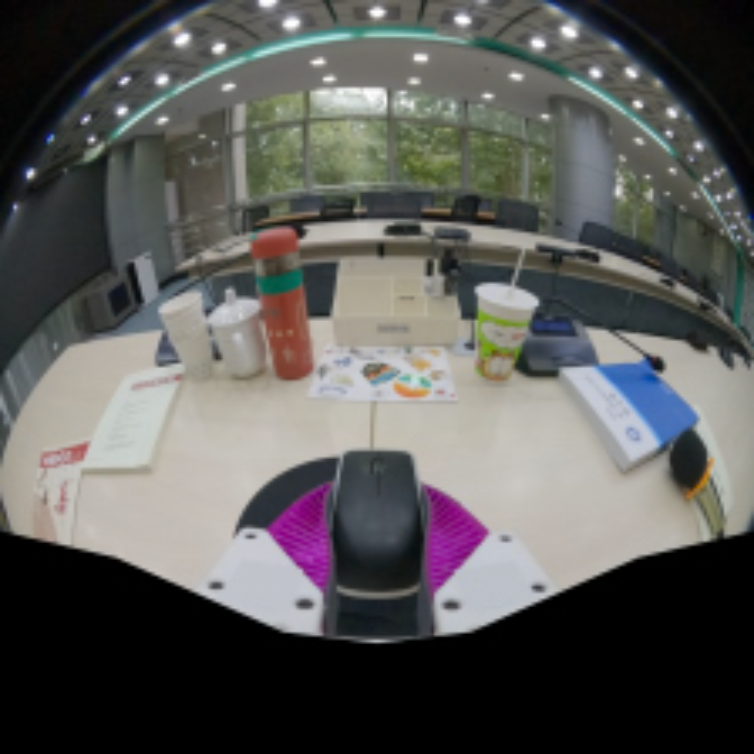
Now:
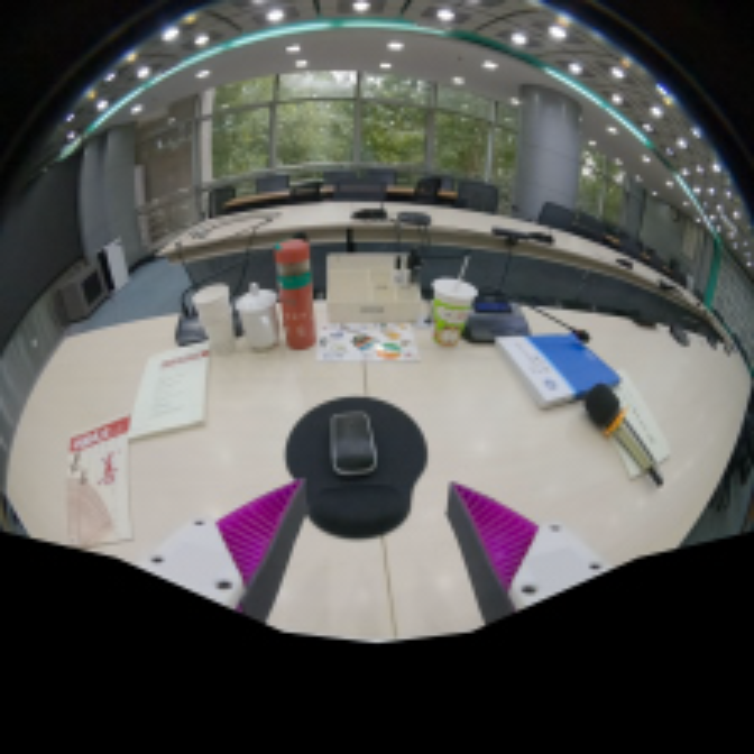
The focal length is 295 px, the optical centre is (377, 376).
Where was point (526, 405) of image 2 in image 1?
[604, 467]
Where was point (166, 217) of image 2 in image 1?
[201, 234]
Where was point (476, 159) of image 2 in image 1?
[513, 183]
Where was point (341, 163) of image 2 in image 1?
[377, 183]
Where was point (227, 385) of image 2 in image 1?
[190, 421]
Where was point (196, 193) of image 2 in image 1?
[230, 212]
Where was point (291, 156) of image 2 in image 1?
[329, 180]
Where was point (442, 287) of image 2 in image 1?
[490, 294]
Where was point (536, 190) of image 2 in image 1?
[575, 209]
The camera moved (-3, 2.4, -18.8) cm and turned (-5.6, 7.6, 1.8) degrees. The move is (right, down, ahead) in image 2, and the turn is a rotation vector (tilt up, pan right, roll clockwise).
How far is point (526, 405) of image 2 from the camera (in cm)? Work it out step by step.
Same point in image 1: (604, 467)
Lens distortion: too large to triangulate
Depth by eye ≈ 51.5 cm
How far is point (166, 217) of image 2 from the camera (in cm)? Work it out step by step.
Same point in image 1: (201, 234)
Lens distortion: too large to triangulate
Depth by eye ≈ 362.7 cm
